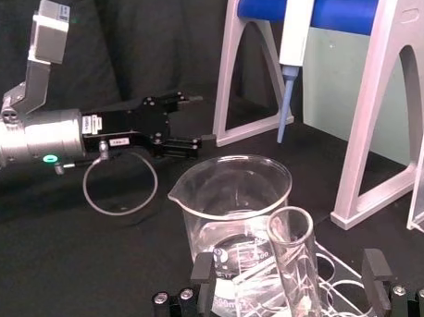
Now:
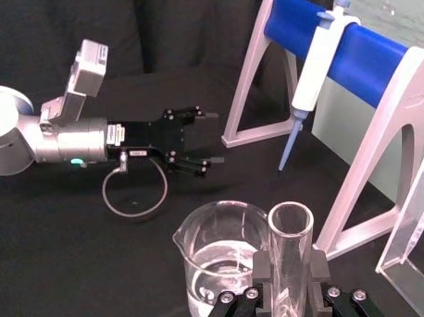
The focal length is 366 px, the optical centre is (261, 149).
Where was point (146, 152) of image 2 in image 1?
[128, 140]
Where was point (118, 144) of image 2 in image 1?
[95, 133]
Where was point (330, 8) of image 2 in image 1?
hidden
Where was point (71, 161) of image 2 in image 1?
[44, 158]
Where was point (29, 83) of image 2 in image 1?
out of view
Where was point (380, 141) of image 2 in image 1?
[383, 64]
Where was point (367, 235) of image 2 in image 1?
[387, 195]
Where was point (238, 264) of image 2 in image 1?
[250, 237]
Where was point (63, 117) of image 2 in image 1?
[27, 99]
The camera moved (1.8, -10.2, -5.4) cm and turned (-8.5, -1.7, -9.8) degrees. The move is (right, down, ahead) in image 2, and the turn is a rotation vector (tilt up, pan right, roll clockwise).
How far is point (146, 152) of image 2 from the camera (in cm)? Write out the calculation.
In image 1: (128, 140)
Lens distortion: small
Without the rotation = (128, 140) rotated by (8.5, 1.7, 9.8) degrees = (146, 64)
Parallax in y = 64 - 152 = -88 px
Pixels from centre = 64 - 149 = -85 px
Depth = (focal length * move down - pixels from centre * move ahead) / parallax = (366 * (-10.2) - (-85) * (-5.4)) / (-88) = (-3733.2 - 459) / (-88) = -4192.2 / (-88) = 47.6 cm
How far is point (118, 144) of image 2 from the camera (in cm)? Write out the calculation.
In image 1: (95, 133)
Lens distortion: small
Without the rotation = (95, 133) rotated by (8.5, 1.7, 9.8) degrees = (114, 51)
Parallax in y = 51 - 144 = -93 px
Pixels from centre = 51 - 149 = -98 px
Depth = (focal length * move down - pixels from centre * move ahead) / parallax = (366 * (-10.2) - (-98) * (-5.4)) / (-93) = (-3733.2 - 529.2) / (-93) = -4262.4 / (-93) = 45.8 cm
